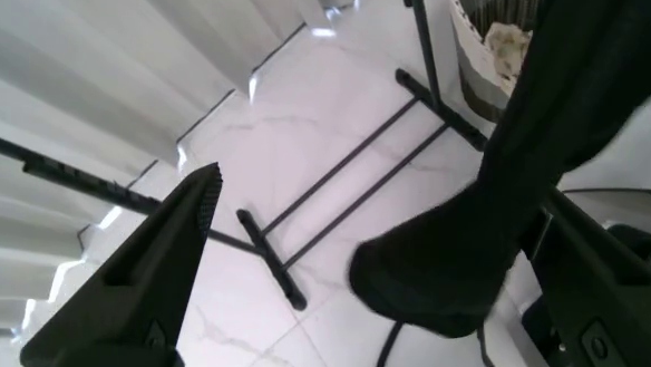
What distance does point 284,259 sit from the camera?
115.4 cm

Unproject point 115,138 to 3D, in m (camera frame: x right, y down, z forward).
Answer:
(-0.717, -0.152, 1.243)

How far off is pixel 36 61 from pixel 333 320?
108.0cm

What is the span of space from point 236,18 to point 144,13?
327 millimetres

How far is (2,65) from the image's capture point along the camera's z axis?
0.935 m

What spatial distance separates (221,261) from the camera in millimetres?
1231

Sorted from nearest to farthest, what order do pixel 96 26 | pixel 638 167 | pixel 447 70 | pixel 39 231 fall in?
1. pixel 638 167
2. pixel 96 26
3. pixel 447 70
4. pixel 39 231

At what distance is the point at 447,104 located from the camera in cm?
114.1

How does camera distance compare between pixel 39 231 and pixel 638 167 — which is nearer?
pixel 638 167

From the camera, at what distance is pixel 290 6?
1.388m

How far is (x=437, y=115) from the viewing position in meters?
1.140

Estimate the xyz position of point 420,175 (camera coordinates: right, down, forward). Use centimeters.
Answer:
(28.8, -2.3, 109.6)

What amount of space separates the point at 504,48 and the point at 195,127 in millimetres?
1194

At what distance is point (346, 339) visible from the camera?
3.290ft

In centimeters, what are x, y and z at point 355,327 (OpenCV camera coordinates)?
(8.2, 39.9, 100.5)

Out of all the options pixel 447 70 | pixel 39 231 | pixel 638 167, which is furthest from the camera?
pixel 39 231

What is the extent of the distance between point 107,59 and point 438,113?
40.27 inches

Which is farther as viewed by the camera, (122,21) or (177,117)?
(177,117)

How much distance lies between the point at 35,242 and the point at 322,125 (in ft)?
3.680

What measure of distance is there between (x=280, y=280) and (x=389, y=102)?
67.8cm

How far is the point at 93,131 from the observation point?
3.914 ft

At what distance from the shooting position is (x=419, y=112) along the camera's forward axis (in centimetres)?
117.2

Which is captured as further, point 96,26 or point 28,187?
point 28,187
